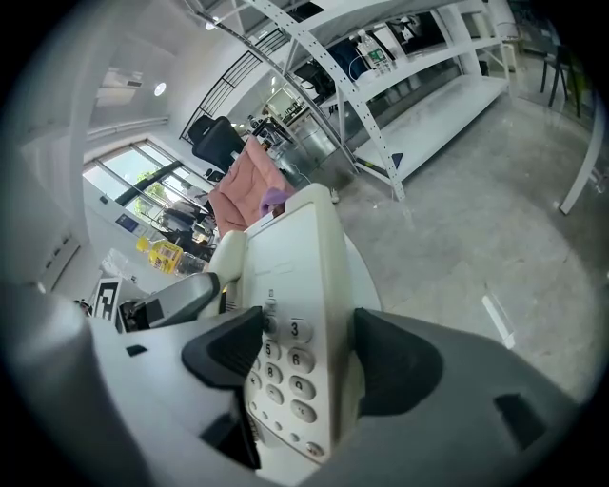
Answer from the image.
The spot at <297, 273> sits 91 mm from the camera.
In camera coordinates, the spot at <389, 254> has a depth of 730 mm.
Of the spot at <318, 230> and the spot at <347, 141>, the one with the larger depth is the spot at <347, 141>.
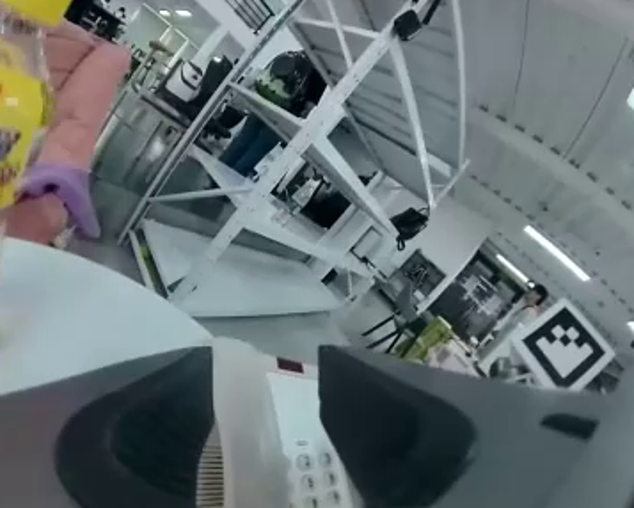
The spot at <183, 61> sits 4213 mm from the camera.
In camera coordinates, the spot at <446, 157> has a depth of 2264 mm.
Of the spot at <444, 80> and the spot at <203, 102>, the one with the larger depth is the spot at <203, 102>.
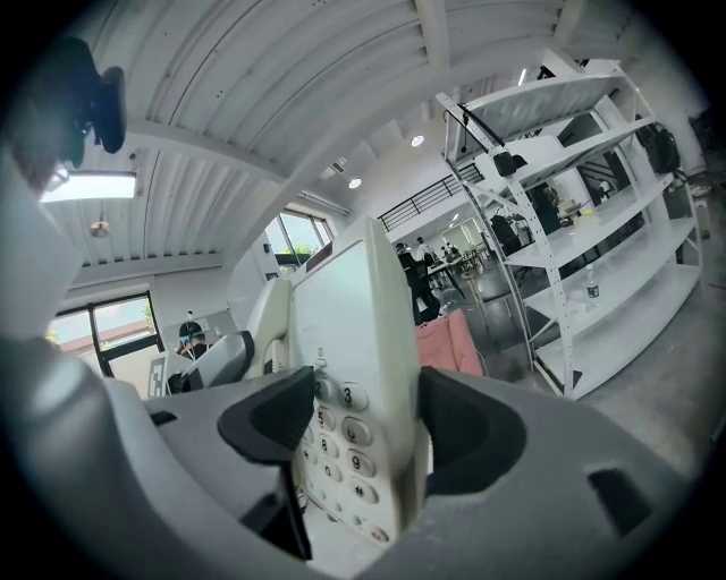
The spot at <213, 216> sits 1620 mm from the camera.
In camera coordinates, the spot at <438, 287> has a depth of 4438 mm.
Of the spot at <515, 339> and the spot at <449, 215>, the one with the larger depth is the spot at <449, 215>.
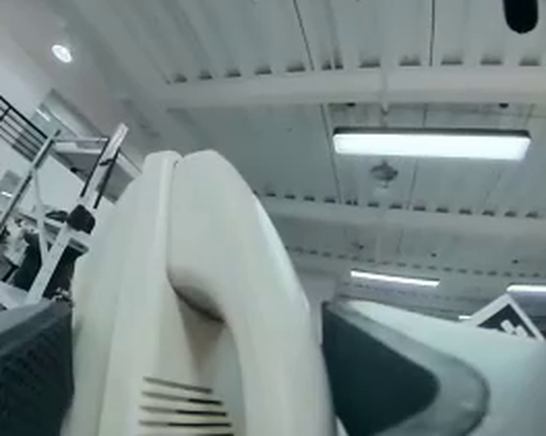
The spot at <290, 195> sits 3748 mm from the camera.
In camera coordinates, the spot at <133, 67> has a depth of 1887 mm.
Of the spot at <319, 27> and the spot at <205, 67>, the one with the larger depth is the spot at <205, 67>.
